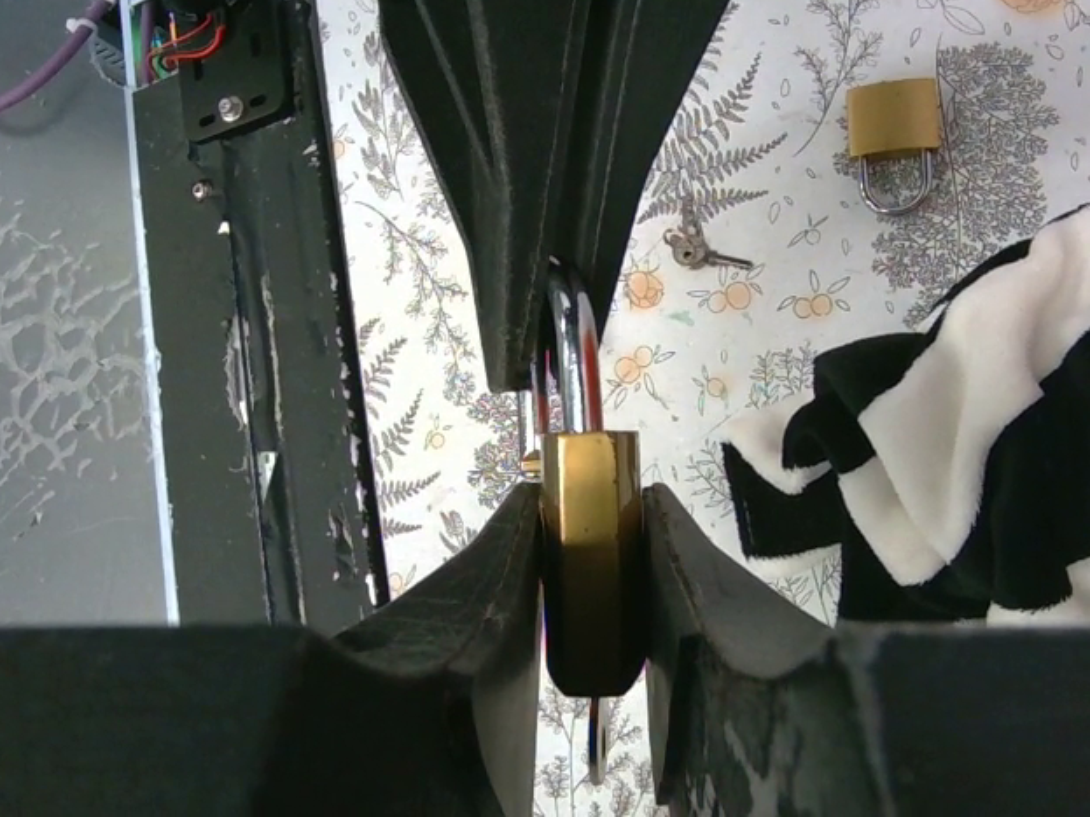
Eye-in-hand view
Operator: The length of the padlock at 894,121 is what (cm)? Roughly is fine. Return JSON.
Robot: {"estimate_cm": 6}
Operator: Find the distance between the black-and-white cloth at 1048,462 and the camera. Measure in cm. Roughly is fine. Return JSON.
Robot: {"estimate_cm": 23}
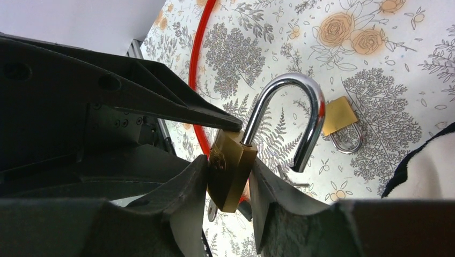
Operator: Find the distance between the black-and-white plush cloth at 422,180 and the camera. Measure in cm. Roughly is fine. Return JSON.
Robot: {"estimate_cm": 16}
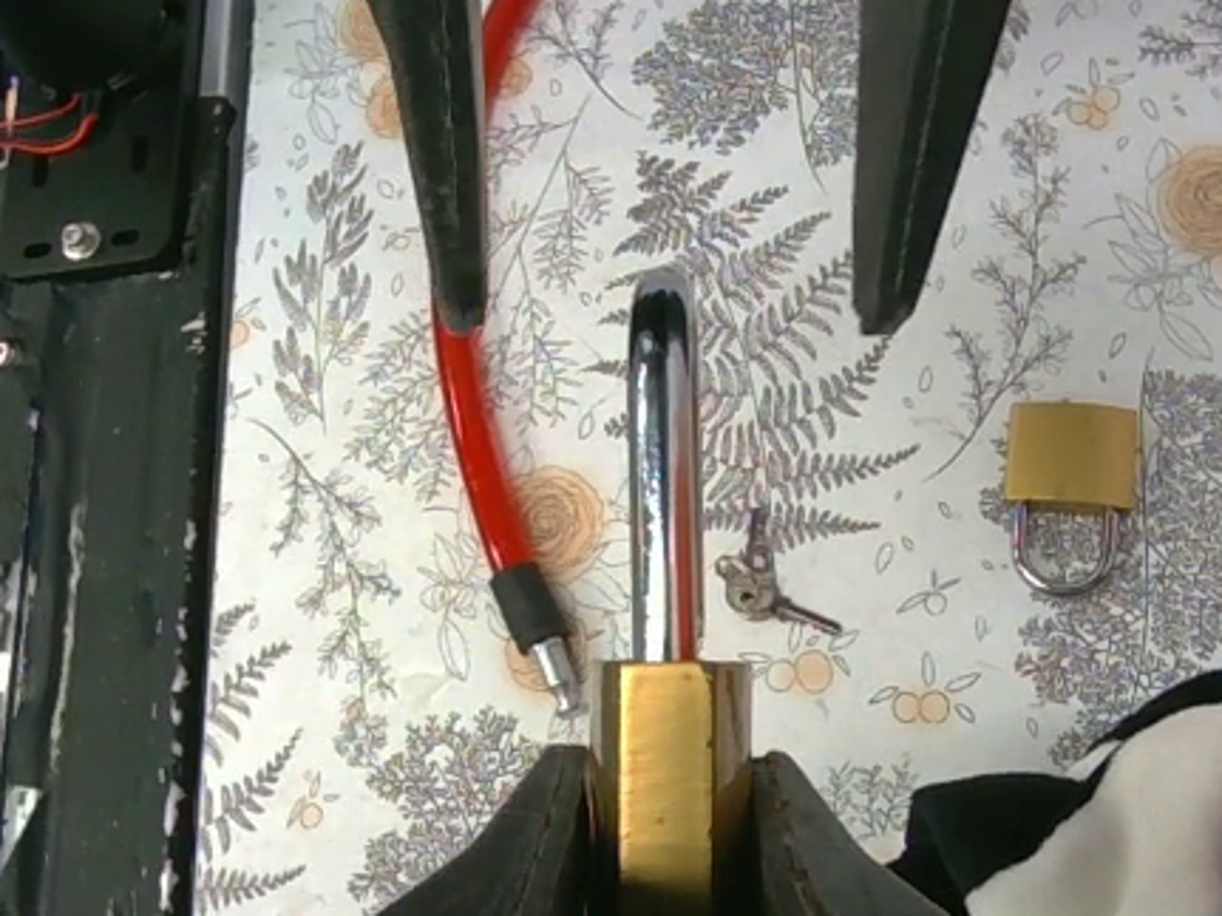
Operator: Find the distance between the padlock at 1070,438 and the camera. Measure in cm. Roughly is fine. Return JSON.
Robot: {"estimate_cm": 36}
